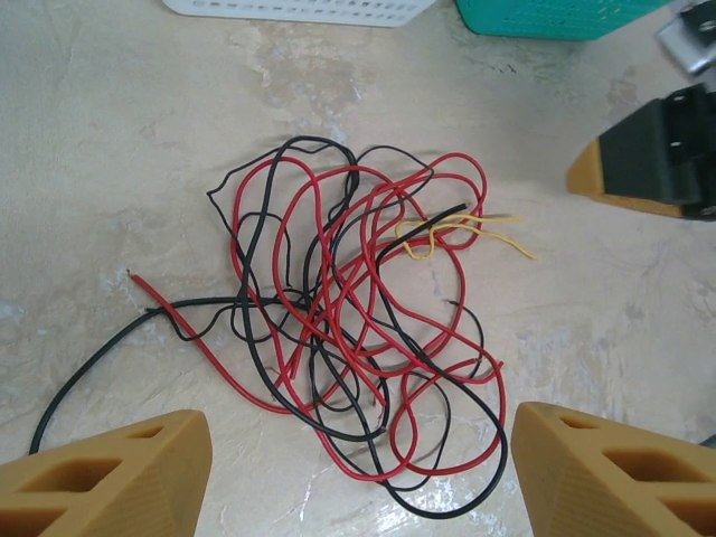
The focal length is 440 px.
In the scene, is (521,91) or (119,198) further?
(521,91)

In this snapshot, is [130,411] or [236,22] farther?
[236,22]

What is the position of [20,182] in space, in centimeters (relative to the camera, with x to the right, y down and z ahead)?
(-17.1, -4.3, 22.2)

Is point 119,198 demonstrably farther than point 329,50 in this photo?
No

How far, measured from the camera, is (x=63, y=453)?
72 mm

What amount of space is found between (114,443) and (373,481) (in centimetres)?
18.7

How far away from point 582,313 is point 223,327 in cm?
29.0

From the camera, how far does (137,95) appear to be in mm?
260

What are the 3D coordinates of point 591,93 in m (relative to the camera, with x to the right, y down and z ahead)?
(0.255, -0.185, 0.463)

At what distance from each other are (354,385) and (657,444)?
20.4 cm

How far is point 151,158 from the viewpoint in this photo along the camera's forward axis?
253mm

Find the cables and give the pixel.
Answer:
(341, 329)

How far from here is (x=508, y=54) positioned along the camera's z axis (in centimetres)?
42.1

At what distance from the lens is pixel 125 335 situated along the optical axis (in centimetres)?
22.2

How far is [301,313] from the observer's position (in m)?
0.26

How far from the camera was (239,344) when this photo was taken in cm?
24.4

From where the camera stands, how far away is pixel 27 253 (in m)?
0.21

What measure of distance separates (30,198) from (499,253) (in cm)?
30.7
